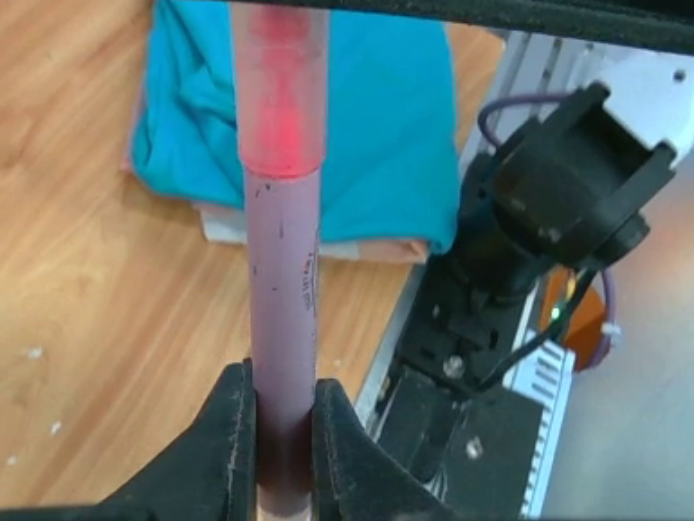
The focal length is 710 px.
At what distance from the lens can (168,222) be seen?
429 millimetres

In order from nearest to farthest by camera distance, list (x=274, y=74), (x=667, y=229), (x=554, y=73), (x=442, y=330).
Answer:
(x=274, y=74), (x=442, y=330), (x=667, y=229), (x=554, y=73)

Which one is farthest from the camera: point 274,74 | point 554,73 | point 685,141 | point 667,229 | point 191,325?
point 554,73

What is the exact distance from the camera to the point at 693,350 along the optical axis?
0.539 m

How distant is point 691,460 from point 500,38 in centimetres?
40.3

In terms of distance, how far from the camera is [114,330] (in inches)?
15.03

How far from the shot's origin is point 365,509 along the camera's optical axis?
0.077 meters

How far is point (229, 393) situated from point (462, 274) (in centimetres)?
35.4

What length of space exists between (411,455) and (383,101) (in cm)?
24.6

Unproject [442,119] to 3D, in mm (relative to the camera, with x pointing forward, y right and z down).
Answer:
(515, 67, -100)

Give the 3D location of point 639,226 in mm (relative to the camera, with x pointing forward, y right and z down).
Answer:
(369, 147, -17)

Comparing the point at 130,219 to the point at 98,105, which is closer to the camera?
the point at 130,219

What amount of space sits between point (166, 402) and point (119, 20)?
284mm

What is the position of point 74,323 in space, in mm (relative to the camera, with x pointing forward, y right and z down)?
(376, -150, 35)

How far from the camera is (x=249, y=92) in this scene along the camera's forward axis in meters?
0.095

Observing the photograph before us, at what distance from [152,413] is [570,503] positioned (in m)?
0.258

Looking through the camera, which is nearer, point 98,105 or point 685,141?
point 685,141

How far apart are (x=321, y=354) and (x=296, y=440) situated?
11.60 inches

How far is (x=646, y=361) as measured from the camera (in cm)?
51.6

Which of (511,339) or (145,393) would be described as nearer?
(145,393)

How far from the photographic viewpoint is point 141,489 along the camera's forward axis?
82 mm

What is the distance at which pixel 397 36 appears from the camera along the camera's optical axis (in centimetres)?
54.3

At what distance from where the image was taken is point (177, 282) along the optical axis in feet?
1.348
